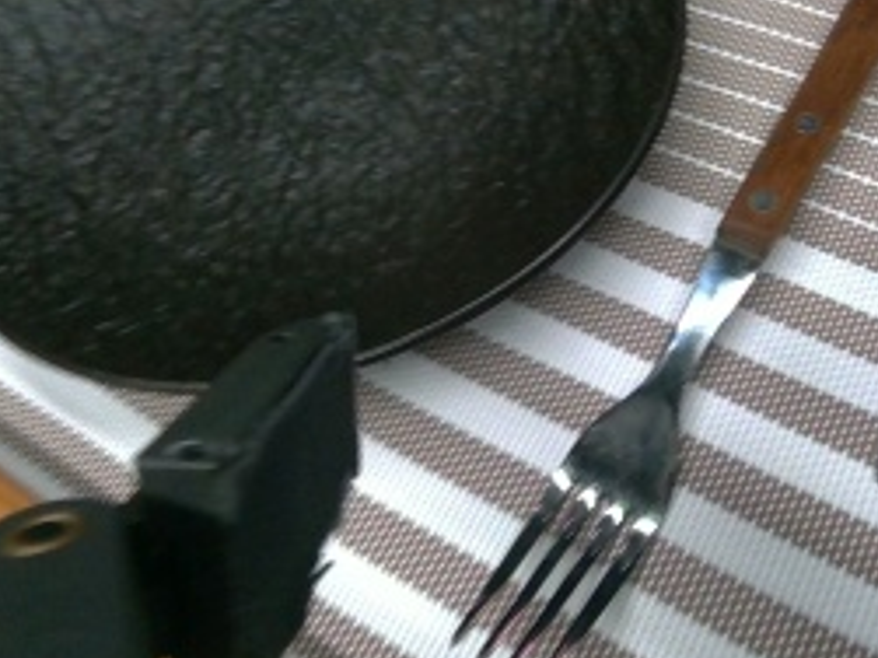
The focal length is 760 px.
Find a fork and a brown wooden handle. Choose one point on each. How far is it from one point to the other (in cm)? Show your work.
Fork: pixel (610, 488), depth ≈ 16.2 cm
Brown wooden handle: pixel (806, 134), depth ≈ 18.6 cm
Difference in the image plane ≈ 9.5 cm
Depth difference = 18.6 − 16.2 = 2.4 cm
Straight-line distance = √(difference in the image plane² + depth difference²) = √(9.5² + 2.4²) = 9.8 cm
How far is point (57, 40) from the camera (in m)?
0.23
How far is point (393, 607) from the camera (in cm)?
15.7
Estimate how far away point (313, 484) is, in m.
0.08
